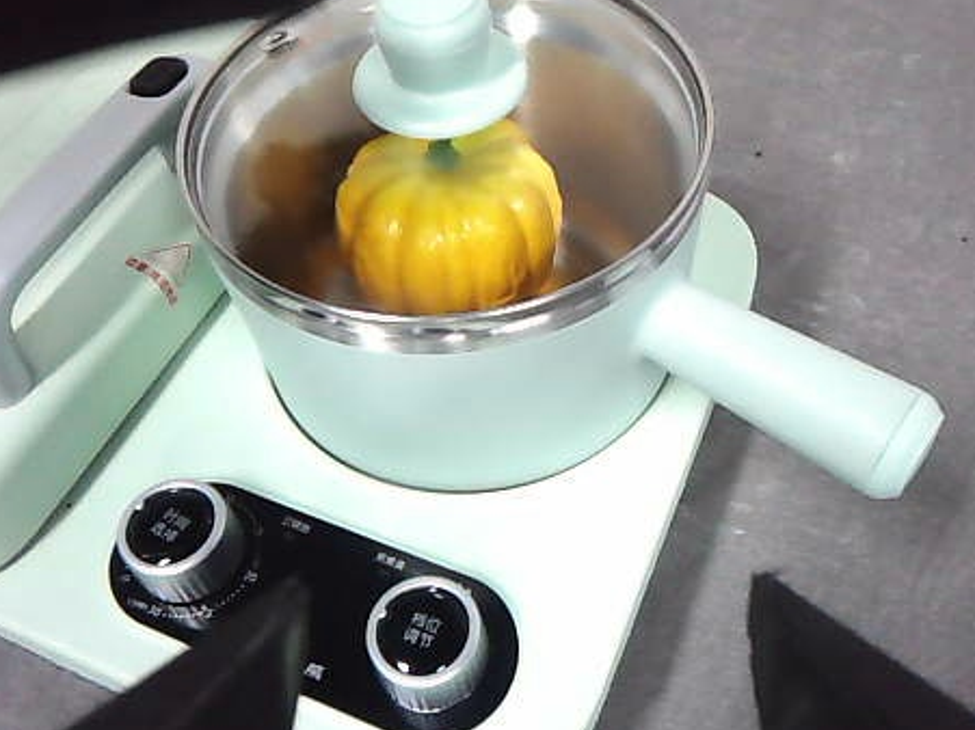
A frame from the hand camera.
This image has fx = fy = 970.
Moving your eyes downward from the top of the picture, which do you hit first: the pot handle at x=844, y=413 or the yellow pumpkin?

The yellow pumpkin

Shifting the pot handle which way, right or left in the camera view, would widen the horizontal gap between it and the yellow pumpkin?

Right

Which direction, left or right as seen by the camera, moves the pot handle horizontally farther from the yellow pumpkin?

Right

In a NumPy image array indexed as img[row, col] with row 0 at the top, is the row index of the pot handle smaller than that of the lid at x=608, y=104?

No

